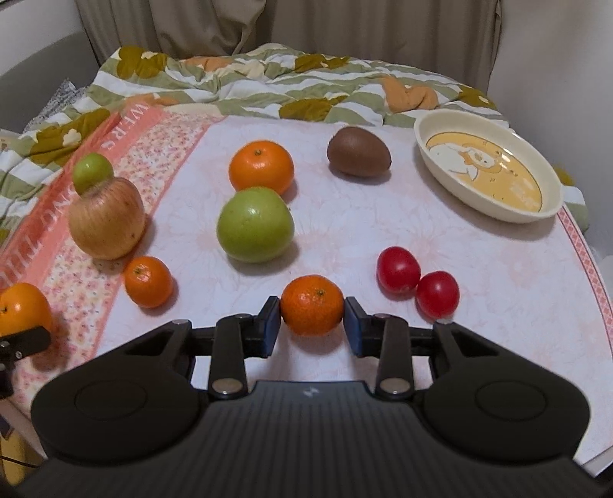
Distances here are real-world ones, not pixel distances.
Please give distance of the point at column 188, row 37 from the point at column 429, row 210.
56 inches
Between the point at column 315, row 135 and the point at column 255, row 211, what's closest to the camera?
the point at column 255, row 211
Range to the point at column 297, row 275?
8 inches
